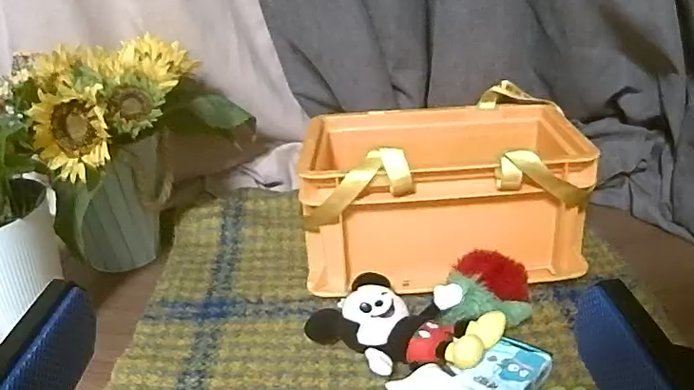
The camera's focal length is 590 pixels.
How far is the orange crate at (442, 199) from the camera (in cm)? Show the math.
Physical span: about 28.6 cm
Opposite edges: (299, 206), (597, 176)
Span in pixels = sqrt((597 - 299)^2 + (206 - 176)^2) = 300 px
Distance = focal length * physical span / span in pixels = 590 * 28.6 / 300 = 56.2 cm
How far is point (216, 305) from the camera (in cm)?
57.3
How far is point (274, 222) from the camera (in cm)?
72.2
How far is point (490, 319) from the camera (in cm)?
44.7
